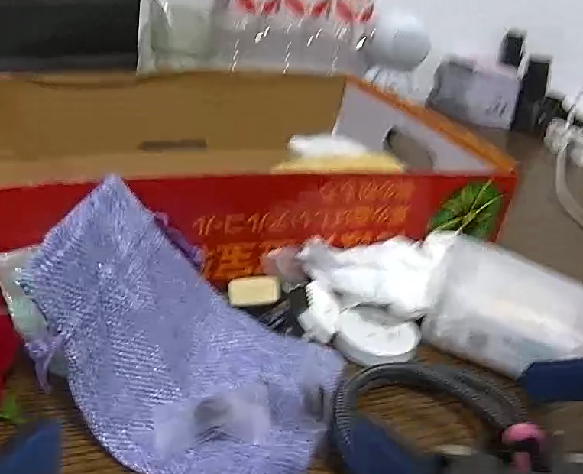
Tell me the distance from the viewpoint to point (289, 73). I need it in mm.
It's 481 millimeters away.
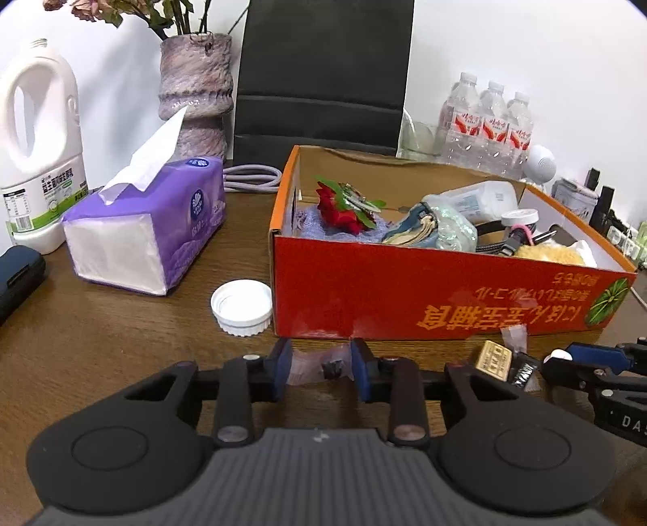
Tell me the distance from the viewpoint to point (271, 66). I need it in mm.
It's 360 millimeters away.
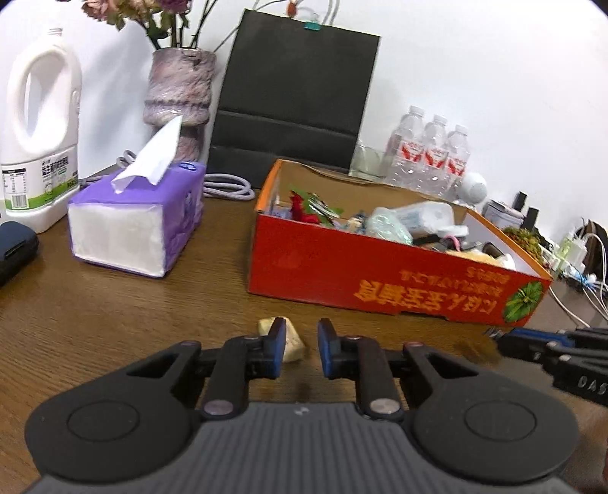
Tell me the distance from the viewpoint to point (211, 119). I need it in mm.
It's 494 millimeters away.
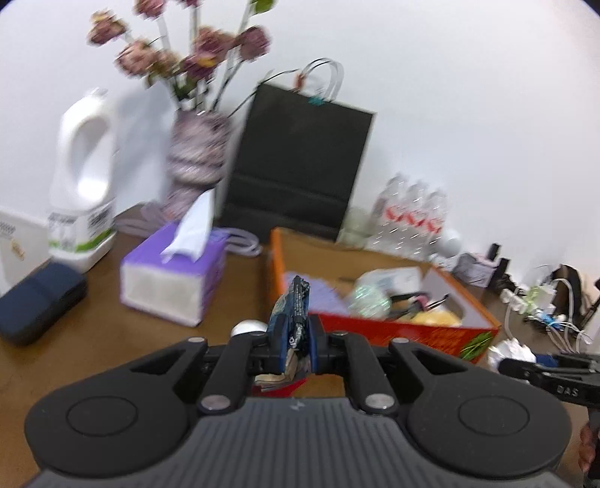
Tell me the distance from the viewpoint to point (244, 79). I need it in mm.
It's 556 millimeters away.
